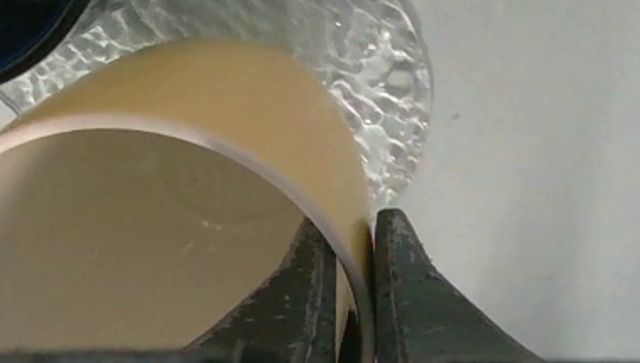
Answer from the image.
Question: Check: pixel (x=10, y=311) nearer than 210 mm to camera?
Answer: Yes

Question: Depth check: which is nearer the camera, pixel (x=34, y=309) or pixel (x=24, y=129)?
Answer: pixel (x=24, y=129)

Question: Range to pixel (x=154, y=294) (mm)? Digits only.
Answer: 177

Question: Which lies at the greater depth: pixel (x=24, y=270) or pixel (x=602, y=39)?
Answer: pixel (x=602, y=39)

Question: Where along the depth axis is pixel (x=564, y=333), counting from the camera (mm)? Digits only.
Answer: 266

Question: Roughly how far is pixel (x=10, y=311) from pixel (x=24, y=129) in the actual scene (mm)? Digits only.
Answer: 52

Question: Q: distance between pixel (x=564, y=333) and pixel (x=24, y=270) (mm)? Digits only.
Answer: 192

